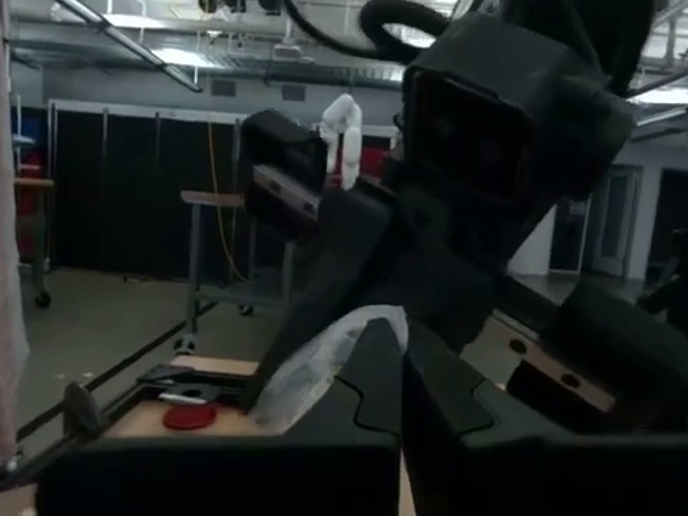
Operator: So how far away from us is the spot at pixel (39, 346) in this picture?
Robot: 287.5 cm.
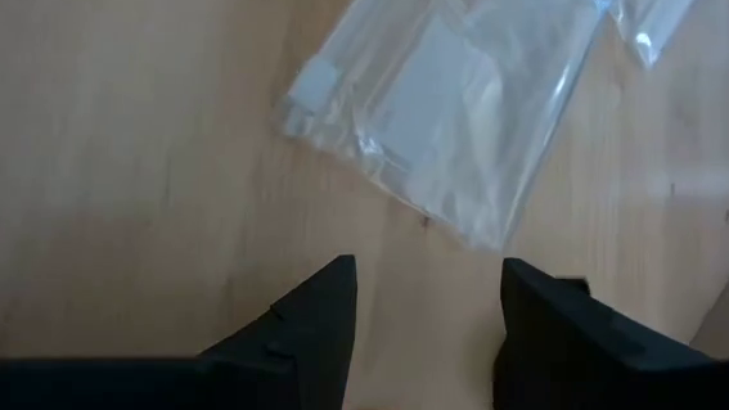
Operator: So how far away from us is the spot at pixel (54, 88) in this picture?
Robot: 9.5 cm.
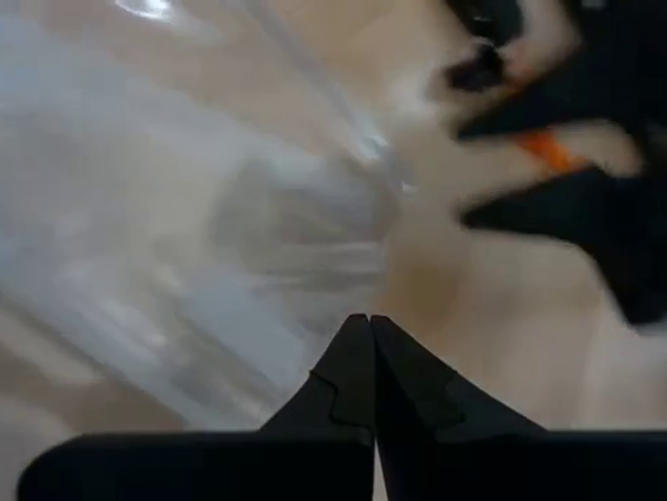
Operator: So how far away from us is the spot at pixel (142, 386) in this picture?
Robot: 11.8 cm.
